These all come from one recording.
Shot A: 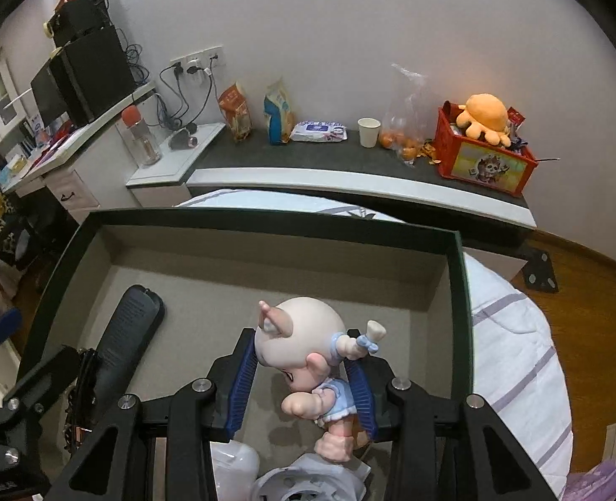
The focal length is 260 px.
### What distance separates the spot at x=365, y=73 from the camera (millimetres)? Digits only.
708

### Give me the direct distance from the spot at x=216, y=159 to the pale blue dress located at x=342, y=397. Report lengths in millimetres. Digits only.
934

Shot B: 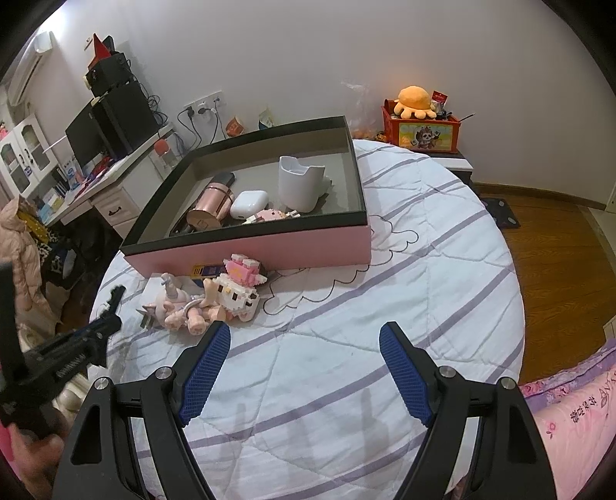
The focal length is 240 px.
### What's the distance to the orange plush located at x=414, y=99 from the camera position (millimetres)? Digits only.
722

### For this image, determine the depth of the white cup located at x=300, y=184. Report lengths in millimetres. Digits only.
232

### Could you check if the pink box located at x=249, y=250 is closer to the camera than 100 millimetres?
no

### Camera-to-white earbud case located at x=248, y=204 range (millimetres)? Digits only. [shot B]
266

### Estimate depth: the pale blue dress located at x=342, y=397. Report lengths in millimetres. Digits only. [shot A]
90

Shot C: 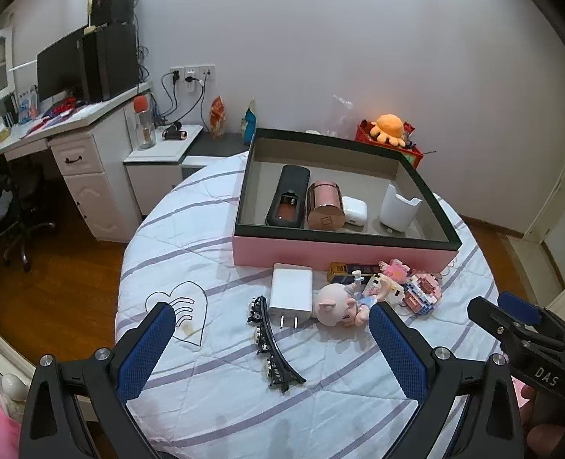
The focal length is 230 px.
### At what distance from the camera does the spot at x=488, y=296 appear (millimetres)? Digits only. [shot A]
155

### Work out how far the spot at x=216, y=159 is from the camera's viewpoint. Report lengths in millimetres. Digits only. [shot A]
862

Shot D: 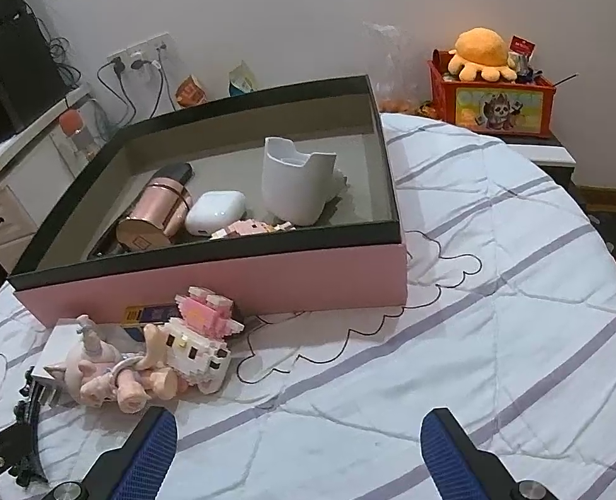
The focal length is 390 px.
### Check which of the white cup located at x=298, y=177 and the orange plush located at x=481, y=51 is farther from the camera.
orange plush

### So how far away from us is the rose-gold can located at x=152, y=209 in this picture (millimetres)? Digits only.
266

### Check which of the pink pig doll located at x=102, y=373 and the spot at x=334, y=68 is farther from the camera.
spot at x=334, y=68

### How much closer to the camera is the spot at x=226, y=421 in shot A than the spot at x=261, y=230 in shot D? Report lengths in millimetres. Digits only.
186

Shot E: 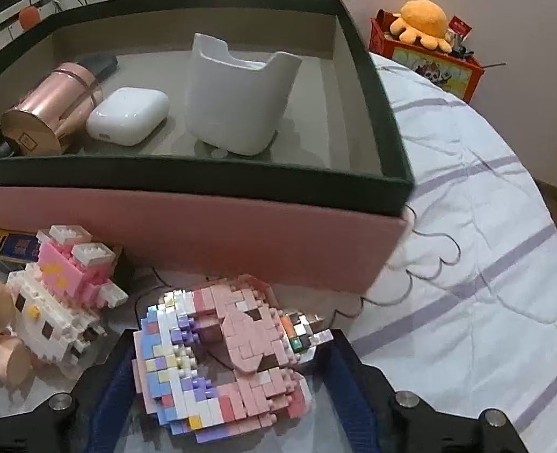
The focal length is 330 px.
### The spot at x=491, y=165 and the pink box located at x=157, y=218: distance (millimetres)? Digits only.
211

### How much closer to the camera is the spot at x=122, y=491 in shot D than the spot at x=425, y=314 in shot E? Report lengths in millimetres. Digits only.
60

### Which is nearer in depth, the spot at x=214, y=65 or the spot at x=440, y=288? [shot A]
spot at x=440, y=288

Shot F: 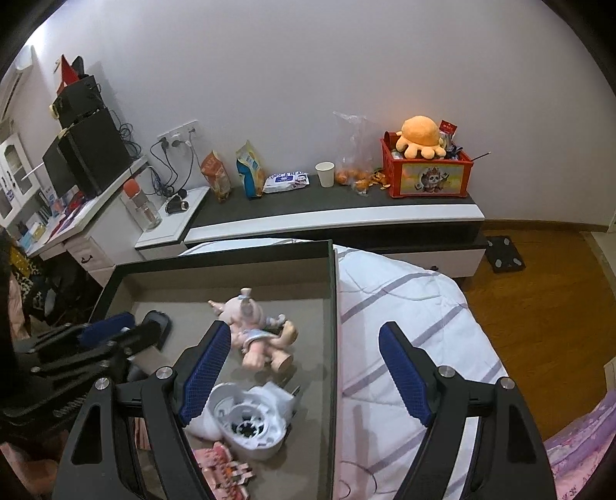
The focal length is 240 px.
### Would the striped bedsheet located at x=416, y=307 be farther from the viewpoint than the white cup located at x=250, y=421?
yes

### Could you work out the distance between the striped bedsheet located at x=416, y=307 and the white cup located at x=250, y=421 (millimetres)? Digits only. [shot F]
166

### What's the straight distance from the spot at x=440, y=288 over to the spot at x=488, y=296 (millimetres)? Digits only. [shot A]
61

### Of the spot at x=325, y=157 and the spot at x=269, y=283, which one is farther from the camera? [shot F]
spot at x=325, y=157

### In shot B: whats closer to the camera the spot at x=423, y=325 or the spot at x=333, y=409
spot at x=333, y=409

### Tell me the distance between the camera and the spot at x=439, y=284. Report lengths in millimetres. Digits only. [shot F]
216

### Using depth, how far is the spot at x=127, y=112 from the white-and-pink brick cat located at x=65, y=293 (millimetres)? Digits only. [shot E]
113

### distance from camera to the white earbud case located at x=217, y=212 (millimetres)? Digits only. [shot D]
283

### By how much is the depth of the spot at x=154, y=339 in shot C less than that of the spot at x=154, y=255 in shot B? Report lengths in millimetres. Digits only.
147

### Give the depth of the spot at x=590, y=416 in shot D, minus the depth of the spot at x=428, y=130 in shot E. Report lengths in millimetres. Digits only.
-65

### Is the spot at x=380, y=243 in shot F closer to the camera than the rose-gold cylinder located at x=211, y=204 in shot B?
no

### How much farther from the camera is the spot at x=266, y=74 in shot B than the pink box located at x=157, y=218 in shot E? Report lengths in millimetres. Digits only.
747

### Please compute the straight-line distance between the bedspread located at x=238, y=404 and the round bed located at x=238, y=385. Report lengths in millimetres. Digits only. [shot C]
17

